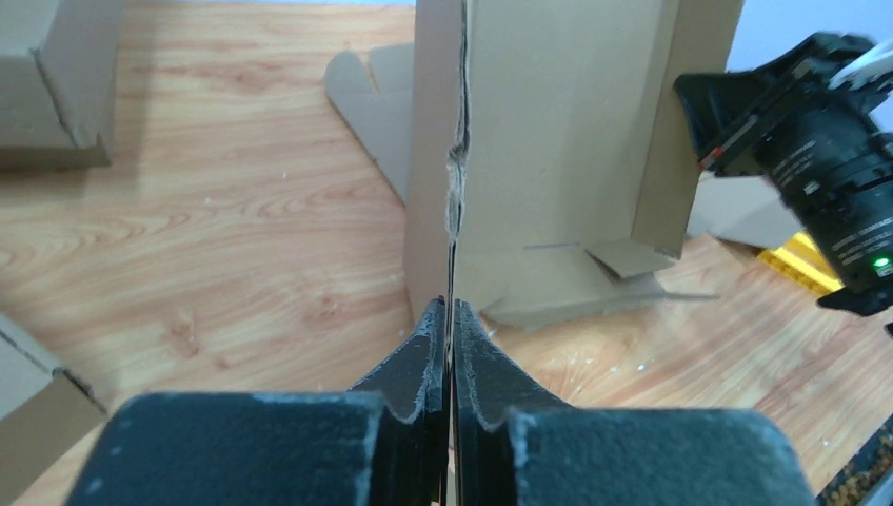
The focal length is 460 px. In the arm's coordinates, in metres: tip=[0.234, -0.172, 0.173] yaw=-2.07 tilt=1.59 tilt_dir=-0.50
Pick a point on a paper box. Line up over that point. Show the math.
Paper box: pixel (540, 174)
Where the gripper would land: (384, 459)
Offset right in the picture ~ 0.099 m
Offset up in the picture ~ 0.210 m
Picture right, in the arm's axes = (cos(yaw), sin(yaw)) = (cos(-2.07), sin(-2.07)) = (-0.479, -0.878)
Picture up, in the arm's axes = (-sin(yaw), cos(yaw)) = (0.878, -0.479)
Move = offset right * picture right + offset up * picture up = 0.099 * (-0.479, -0.878) + 0.210 * (0.878, -0.479) = (0.137, -0.188) m
New position = tip + move = (0.234, -0.172) + (0.137, -0.188) = (0.371, -0.360) m
Distance to move = sqrt(0.137**2 + (-0.188)**2) = 0.233 m
Lined up before moving (within 0.02 m)? 0.233 >= 0.02, so no
